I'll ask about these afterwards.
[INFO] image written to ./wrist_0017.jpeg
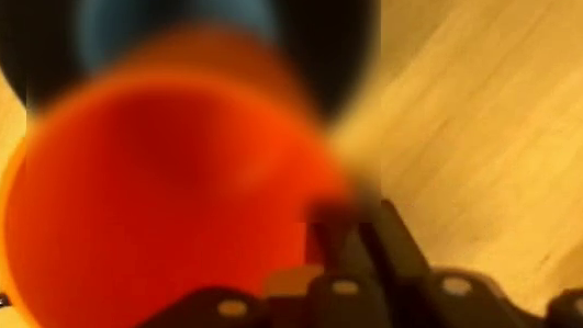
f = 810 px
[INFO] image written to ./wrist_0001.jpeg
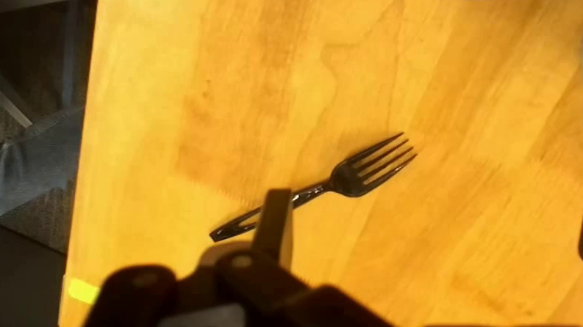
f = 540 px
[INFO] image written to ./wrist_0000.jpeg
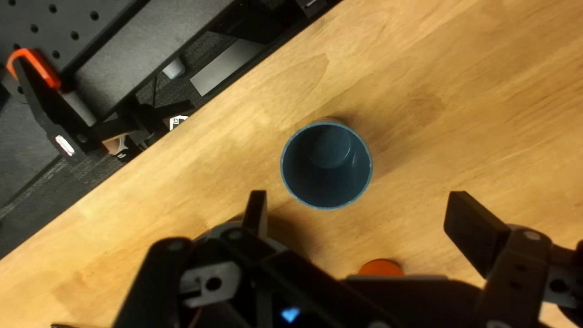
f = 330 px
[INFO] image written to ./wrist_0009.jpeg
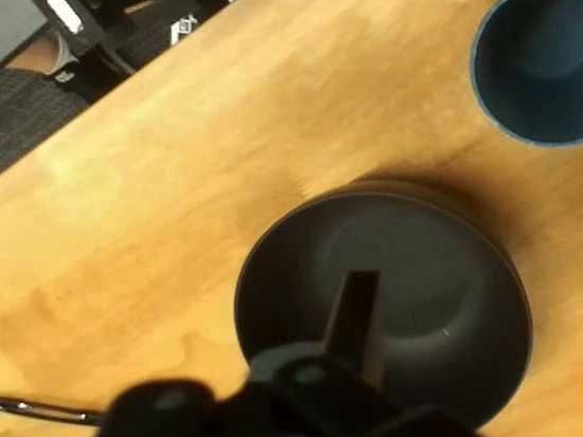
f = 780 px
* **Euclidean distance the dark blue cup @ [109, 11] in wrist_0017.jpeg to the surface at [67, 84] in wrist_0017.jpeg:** 56mm.
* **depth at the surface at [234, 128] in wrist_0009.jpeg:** 484mm.
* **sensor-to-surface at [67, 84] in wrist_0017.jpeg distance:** 374mm.
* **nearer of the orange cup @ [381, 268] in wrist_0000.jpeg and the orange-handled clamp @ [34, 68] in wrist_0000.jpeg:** The orange-handled clamp.
